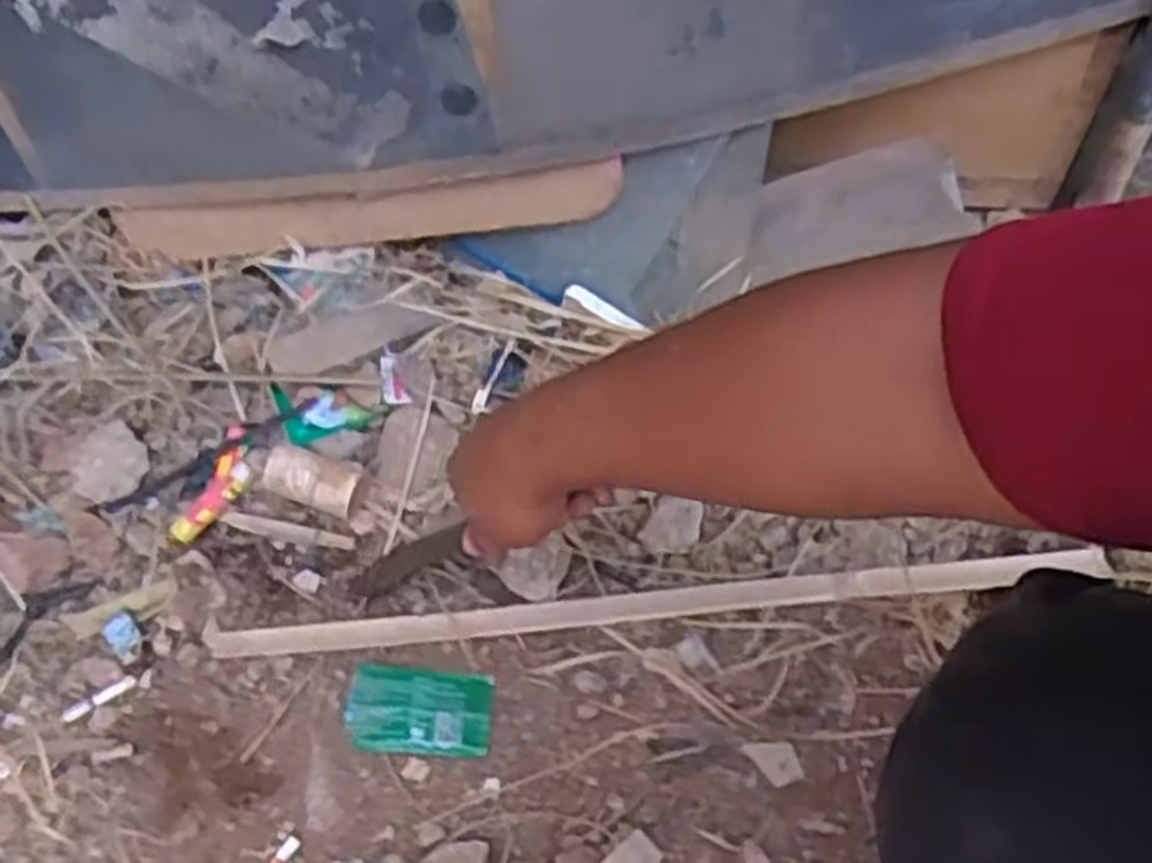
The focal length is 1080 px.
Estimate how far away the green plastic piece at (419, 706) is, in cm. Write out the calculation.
Endpoints: (344, 705), (492, 720)
Real size: about 10.1 cm
Apparent size = sqrt((492 - 344)^2 + (720 - 705)^2) = 149 px
Depth = focal length * real size / apparent size = 1080 * 10.1 / 149 = 73.2 cm
